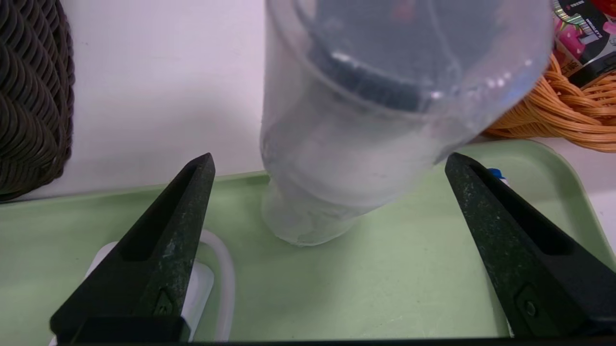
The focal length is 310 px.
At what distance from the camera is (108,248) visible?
16.6 centimetres

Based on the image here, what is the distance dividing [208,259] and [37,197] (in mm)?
102

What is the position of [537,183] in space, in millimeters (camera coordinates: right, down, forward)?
(151, 8, 200)

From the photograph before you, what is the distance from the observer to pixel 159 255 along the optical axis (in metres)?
0.074

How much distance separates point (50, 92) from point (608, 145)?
0.257 meters

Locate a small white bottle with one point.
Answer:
(337, 144)

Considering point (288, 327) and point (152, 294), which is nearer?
point (152, 294)

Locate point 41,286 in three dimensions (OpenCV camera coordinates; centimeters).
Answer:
(-13.7, 6.0, 16.0)

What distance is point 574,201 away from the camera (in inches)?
7.67

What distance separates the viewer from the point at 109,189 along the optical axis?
0.584 ft

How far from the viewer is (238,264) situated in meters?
0.170

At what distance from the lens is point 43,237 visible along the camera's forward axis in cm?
16.6

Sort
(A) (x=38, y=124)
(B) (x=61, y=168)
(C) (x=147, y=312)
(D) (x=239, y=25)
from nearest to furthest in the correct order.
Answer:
(C) (x=147, y=312) < (A) (x=38, y=124) < (B) (x=61, y=168) < (D) (x=239, y=25)

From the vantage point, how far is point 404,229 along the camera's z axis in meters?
0.184

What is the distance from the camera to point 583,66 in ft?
0.565

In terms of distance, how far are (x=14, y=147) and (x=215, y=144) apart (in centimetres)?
9.2

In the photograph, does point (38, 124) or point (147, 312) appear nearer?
point (147, 312)

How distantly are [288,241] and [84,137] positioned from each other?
5.43 inches
